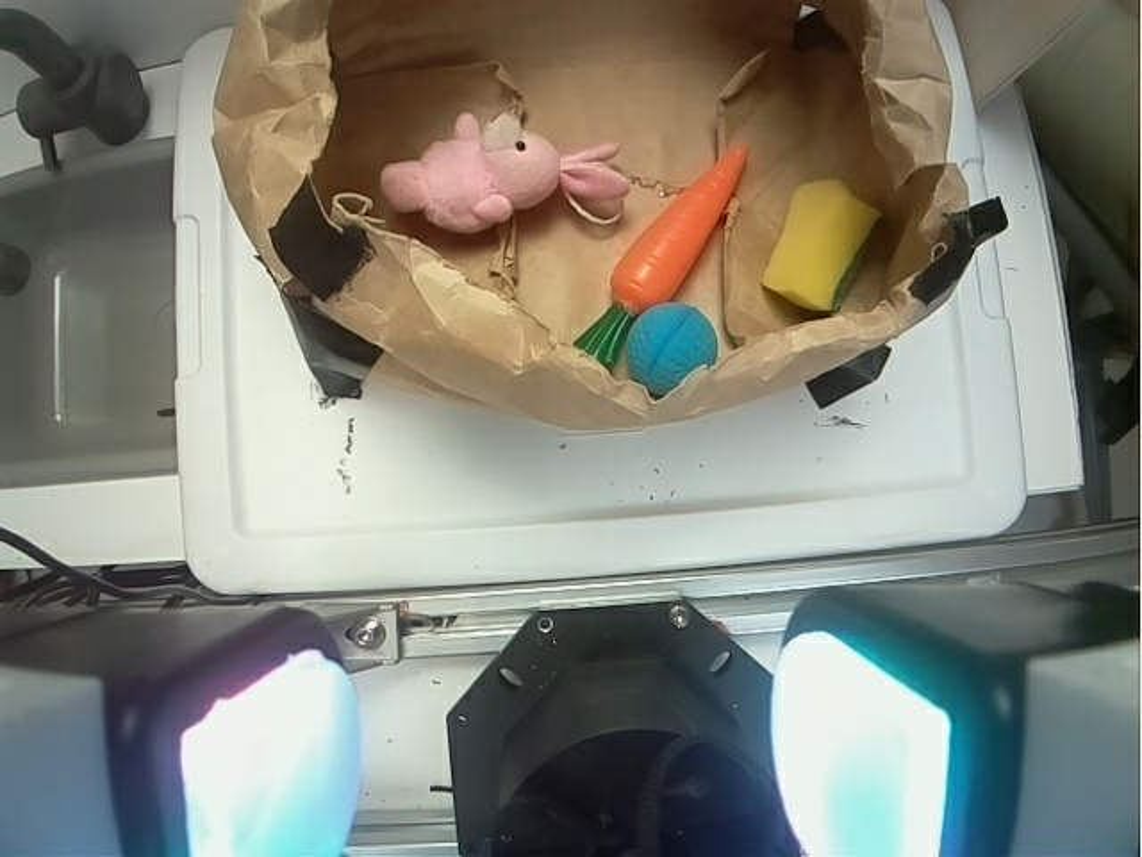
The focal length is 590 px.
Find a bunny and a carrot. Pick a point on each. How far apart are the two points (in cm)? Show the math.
Bunny: at (470, 179), depth ≈ 24.3 cm
Carrot: at (652, 268), depth ≈ 25.4 cm
Offset across the image ≈ 8.5 cm
Depth offset = 25.4 − 24.3 = 1.1 cm
Straight-line distance = √(offset across the image² + depth offset²) = √(8.5² + 1.1²) = 8.6 cm
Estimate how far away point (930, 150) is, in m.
0.177
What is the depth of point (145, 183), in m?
0.293
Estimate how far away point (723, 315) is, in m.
0.269
